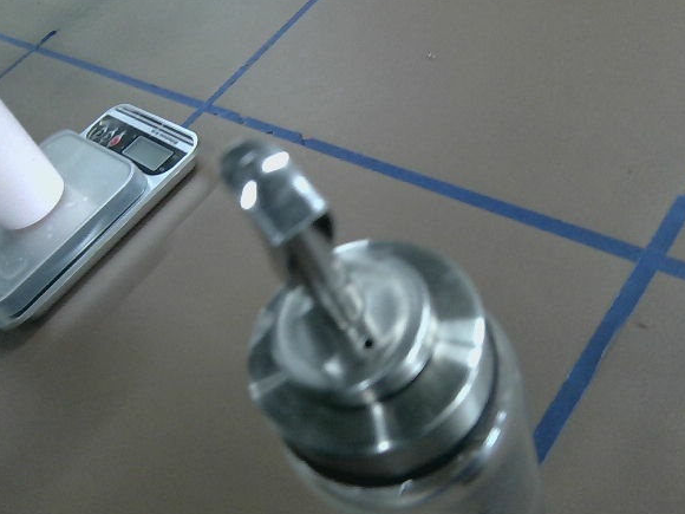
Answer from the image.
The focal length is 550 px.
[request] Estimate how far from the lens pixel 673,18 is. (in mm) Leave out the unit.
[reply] 373
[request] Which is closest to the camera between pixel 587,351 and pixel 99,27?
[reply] pixel 587,351
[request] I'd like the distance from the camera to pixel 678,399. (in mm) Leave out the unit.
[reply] 234
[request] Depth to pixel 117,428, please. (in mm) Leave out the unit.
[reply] 325
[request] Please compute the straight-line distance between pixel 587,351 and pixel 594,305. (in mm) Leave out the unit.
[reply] 26
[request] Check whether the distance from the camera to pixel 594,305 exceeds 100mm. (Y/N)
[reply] Y
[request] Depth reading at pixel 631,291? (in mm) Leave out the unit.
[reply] 270
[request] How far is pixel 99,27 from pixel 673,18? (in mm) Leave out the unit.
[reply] 644
